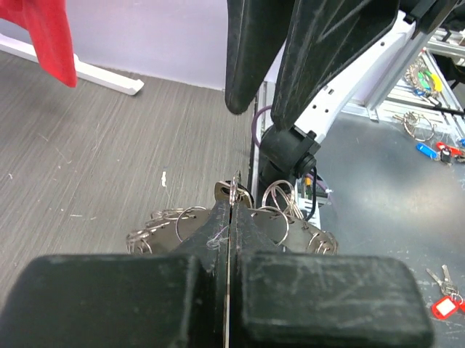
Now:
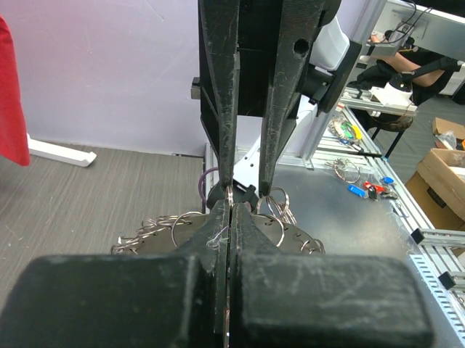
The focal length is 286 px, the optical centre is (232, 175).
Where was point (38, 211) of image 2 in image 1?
[85, 136]
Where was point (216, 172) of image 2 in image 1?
[268, 112]
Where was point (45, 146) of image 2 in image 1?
[93, 70]
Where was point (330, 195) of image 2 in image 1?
[394, 152]
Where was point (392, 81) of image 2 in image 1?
out of view
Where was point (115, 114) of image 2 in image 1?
[164, 39]
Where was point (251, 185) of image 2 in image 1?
[310, 132]
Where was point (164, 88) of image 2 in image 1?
[220, 11]
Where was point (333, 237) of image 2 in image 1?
[392, 199]
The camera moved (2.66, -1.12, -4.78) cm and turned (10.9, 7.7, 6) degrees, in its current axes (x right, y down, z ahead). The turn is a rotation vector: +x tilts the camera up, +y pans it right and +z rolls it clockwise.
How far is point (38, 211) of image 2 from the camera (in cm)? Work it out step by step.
Same point in image 1: (85, 136)
Lens distortion: small
Without the rotation = (85, 136) rotated by (-10.9, -7.7, -6) degrees = (32, 209)
Disparity in x = 32 − 38 = -6 px, too small to triangulate
Estimated depth ≈ 54.2 cm
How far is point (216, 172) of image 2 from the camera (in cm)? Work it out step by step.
Same point in image 1: (268, 112)
Lens distortion: small
Without the rotation = (268, 112) rotated by (-10.9, -7.7, -6) degrees = (225, 166)
Disparity in x = 225 − 216 = 9 px, too small to triangulate
Estimated depth ≈ 71.9 cm
